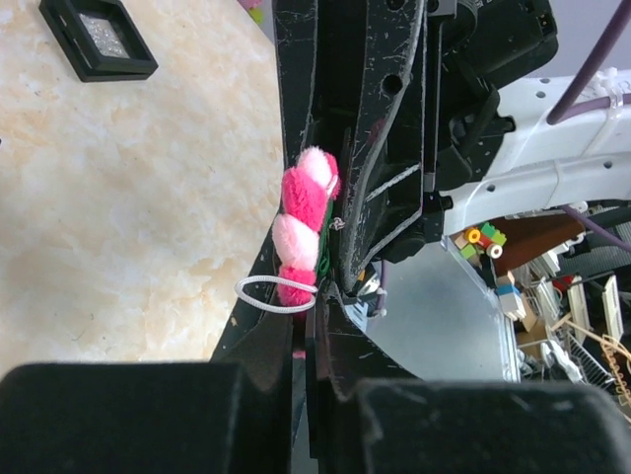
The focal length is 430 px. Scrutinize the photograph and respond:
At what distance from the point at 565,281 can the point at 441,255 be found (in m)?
3.095

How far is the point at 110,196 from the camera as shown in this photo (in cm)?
32.2

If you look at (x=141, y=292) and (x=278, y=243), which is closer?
(x=278, y=243)

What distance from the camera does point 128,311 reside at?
0.300 metres

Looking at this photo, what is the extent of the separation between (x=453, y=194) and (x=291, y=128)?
0.259 meters

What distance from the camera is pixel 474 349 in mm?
724

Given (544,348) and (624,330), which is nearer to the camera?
(544,348)

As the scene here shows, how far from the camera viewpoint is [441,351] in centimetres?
62.9

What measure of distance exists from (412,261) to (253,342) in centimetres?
59.5

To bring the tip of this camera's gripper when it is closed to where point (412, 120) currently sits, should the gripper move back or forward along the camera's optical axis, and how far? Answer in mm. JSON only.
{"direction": "forward", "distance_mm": 40}

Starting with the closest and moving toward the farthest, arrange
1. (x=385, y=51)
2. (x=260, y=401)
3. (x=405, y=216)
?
1. (x=260, y=401)
2. (x=385, y=51)
3. (x=405, y=216)

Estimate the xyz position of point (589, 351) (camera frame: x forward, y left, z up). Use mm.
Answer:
(2995, -1921, -800)

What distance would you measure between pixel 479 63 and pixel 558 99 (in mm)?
112

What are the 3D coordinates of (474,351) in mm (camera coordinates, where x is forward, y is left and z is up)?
(722, -269, -192)

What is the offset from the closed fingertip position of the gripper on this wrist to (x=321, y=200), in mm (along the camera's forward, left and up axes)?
(-20, -4, 30)

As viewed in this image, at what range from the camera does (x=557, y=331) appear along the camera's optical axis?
10.100ft

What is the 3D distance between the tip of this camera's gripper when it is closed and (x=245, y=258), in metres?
0.267

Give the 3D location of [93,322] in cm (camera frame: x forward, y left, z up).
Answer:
(27.8, 14.7, -5.6)

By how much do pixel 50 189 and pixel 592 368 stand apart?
343.7 cm

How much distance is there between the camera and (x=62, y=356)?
0.843 ft

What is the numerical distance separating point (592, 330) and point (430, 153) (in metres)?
3.548

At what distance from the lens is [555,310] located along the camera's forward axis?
3172 mm

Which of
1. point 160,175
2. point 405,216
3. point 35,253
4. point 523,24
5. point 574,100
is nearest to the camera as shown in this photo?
point 405,216

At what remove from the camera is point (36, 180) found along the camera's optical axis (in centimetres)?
28.4

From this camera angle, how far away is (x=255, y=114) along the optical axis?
1.673 ft

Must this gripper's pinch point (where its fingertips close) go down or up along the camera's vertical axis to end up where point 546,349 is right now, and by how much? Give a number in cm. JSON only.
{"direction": "down", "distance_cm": 67.1}
